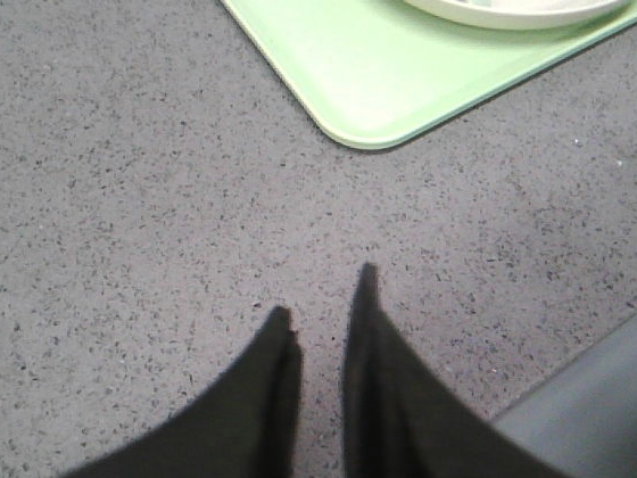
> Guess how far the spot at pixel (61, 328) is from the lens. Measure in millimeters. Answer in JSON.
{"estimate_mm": 260}
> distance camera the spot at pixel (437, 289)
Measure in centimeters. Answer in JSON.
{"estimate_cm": 26.7}
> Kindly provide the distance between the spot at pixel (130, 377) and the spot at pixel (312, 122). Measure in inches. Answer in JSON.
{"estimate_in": 6.5}
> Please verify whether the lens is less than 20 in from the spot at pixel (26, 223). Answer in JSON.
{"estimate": true}
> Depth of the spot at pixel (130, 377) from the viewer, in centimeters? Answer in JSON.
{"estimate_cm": 24.9}
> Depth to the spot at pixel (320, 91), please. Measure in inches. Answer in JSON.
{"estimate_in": 12.9}
